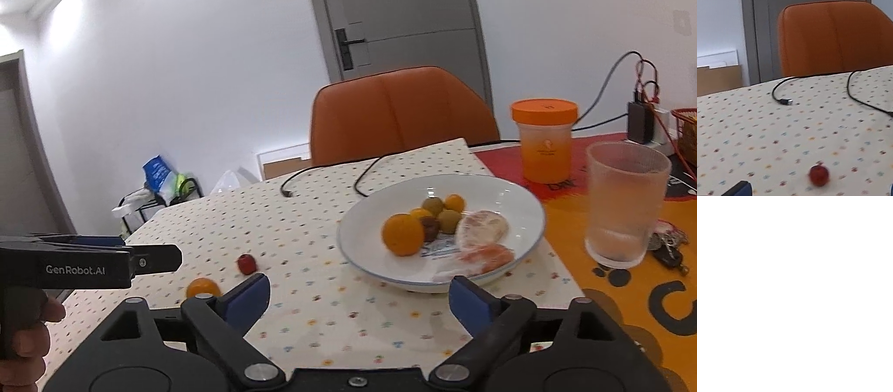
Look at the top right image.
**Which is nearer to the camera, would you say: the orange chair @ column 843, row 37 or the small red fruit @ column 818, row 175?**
The small red fruit.

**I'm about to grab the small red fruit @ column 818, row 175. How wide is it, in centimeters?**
About 2.5 centimeters.

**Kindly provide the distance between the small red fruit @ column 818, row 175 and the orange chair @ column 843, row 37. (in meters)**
About 0.580 meters.

